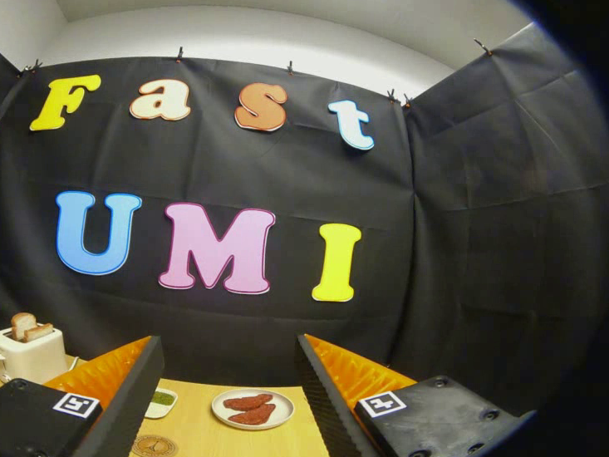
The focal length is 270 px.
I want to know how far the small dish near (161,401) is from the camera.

Around 43.6 centimetres

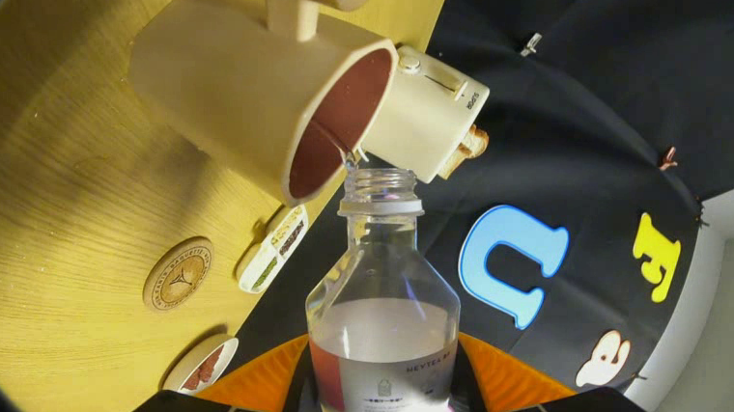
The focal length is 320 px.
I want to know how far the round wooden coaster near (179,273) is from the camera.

Around 22.7 centimetres

